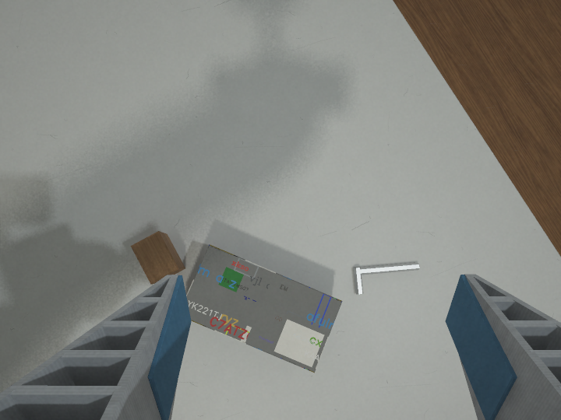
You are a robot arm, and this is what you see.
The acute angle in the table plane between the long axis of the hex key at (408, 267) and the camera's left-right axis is 5 degrees.
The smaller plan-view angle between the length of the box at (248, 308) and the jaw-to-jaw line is 23 degrees.
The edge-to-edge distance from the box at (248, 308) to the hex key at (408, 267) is 25 mm.
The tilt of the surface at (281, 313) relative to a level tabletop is 0 degrees.
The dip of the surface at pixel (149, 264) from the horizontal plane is 0 degrees.
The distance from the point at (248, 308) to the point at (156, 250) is 99 mm.
